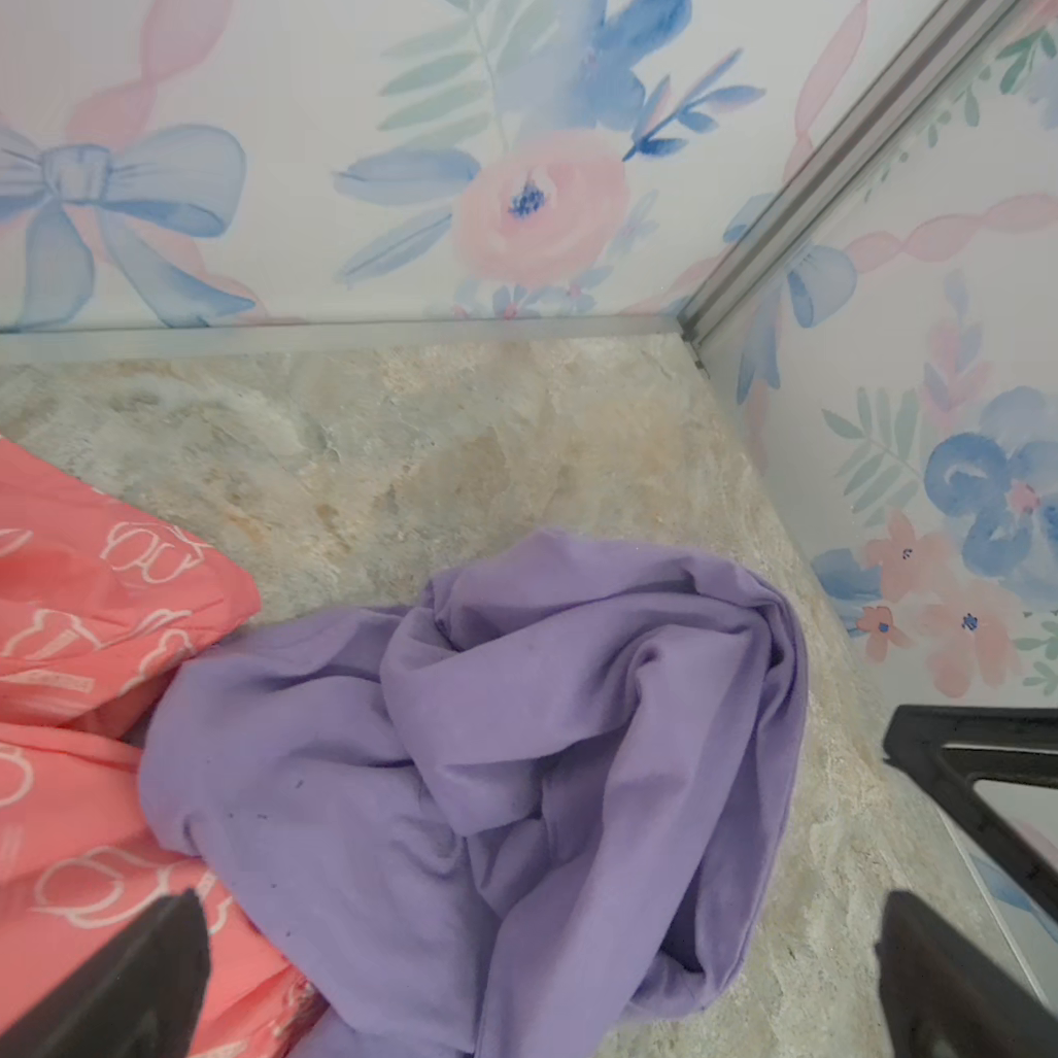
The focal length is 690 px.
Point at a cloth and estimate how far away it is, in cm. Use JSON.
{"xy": [481, 785], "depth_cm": 29.9}
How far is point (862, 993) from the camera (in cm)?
41.4
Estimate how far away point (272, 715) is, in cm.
29.9
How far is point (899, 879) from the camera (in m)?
0.47
